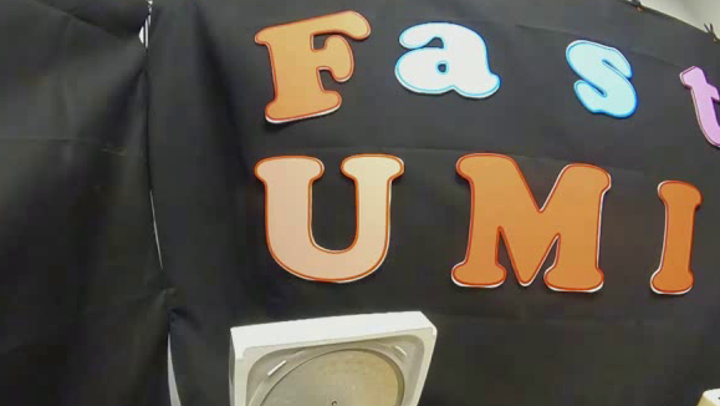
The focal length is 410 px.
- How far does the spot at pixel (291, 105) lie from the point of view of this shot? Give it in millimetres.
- 881 mm
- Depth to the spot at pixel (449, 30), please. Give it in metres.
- 0.88 m
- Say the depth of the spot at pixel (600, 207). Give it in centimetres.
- 80 cm
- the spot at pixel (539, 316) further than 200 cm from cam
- No
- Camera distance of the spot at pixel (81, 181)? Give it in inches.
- 26 in
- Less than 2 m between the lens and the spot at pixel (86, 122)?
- Yes
